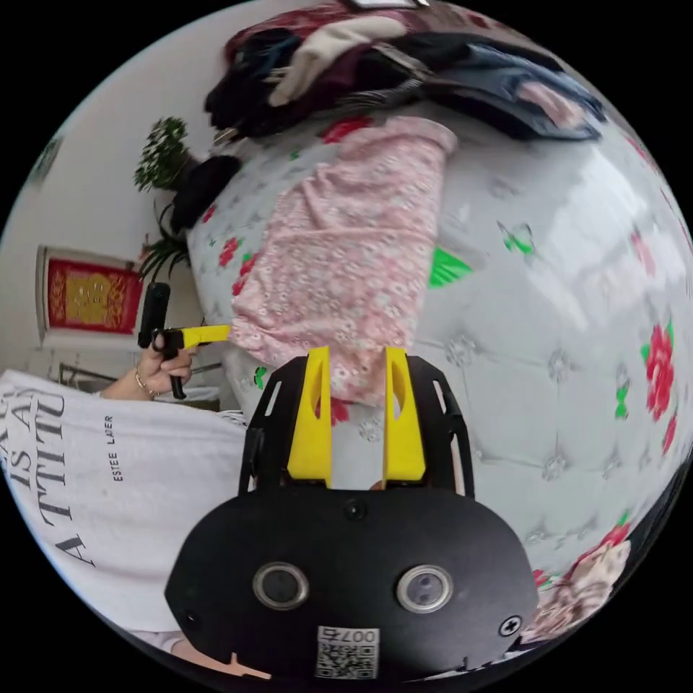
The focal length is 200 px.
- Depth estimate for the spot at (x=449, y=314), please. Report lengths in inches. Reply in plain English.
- Roughly 6.9 inches.
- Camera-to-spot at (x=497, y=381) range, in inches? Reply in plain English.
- 6.1 inches.
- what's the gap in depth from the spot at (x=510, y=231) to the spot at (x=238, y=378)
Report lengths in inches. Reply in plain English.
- 6.1 inches, approximately.
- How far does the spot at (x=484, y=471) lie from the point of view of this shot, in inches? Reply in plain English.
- The depth is 5.9 inches.
